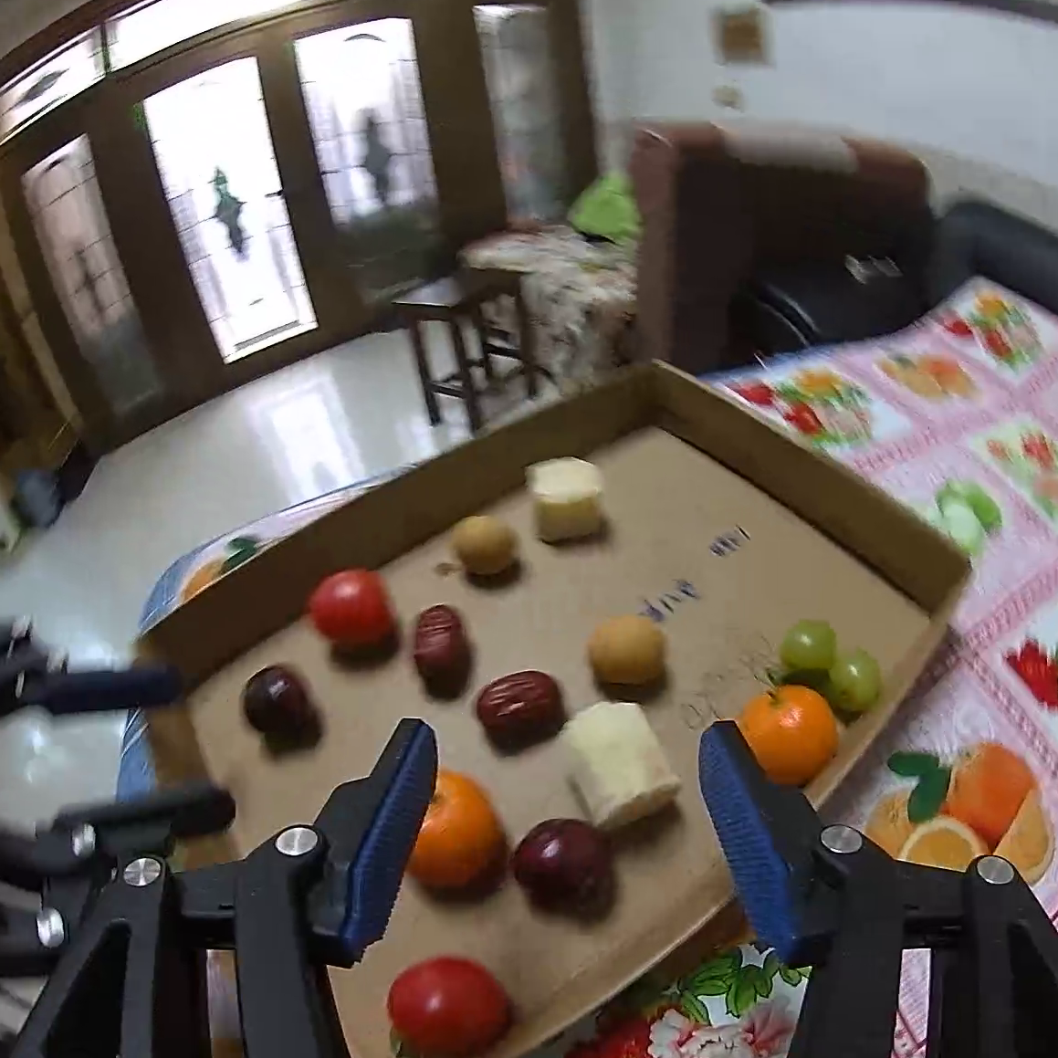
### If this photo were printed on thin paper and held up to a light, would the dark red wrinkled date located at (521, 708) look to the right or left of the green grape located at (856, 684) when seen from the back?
right

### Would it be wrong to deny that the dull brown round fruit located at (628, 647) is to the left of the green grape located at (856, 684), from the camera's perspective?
yes

